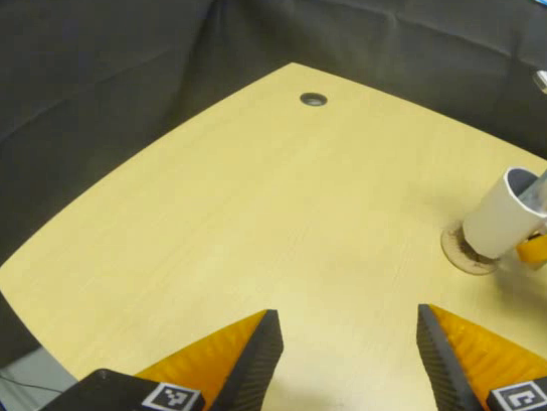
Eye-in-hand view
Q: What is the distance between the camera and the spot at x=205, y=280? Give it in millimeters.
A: 365 millimeters
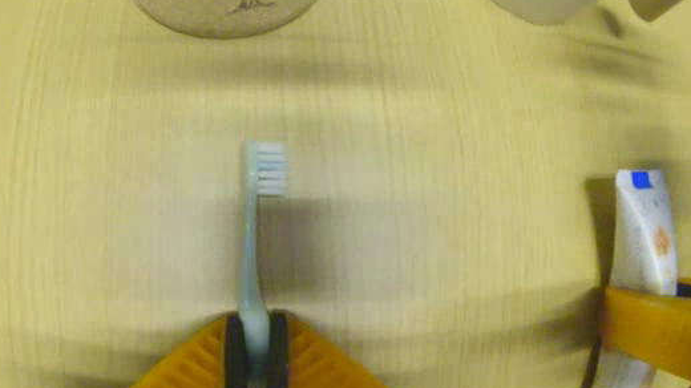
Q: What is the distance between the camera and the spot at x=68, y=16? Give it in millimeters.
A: 133 millimeters
